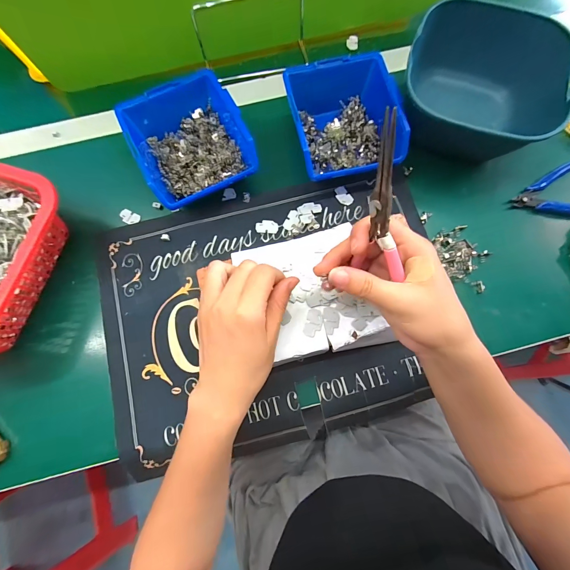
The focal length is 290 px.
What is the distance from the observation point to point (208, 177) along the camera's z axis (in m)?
0.344

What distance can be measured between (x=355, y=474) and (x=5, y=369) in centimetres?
42.3

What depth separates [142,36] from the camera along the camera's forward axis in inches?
15.49

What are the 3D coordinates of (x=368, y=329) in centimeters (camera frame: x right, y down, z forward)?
(7.9, 4.2, 27.5)

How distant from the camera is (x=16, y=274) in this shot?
0.277m

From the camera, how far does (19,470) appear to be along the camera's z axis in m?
0.310

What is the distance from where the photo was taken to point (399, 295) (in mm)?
199

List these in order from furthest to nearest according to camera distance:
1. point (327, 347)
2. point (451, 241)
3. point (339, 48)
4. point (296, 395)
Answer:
point (339, 48), point (451, 241), point (296, 395), point (327, 347)

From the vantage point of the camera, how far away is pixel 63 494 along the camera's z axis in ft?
3.167

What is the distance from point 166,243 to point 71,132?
210 millimetres

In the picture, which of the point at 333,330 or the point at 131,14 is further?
the point at 131,14

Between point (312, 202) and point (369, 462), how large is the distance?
34.0cm

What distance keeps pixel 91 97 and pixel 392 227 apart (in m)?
0.521

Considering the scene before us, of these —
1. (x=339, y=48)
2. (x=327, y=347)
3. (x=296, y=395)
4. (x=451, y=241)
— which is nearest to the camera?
(x=327, y=347)

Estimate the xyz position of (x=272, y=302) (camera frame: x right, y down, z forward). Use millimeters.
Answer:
(-10, 14, 237)

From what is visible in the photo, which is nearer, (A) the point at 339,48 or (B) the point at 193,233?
(B) the point at 193,233

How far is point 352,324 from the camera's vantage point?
27.5 centimetres

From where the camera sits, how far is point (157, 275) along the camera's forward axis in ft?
1.116

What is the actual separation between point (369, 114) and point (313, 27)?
54.2 centimetres

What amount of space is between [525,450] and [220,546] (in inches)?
15.80

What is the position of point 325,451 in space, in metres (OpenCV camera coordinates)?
(0.056, 0.231, 0.400)

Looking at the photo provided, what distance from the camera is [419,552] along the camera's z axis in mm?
259

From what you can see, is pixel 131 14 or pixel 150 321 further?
pixel 131 14
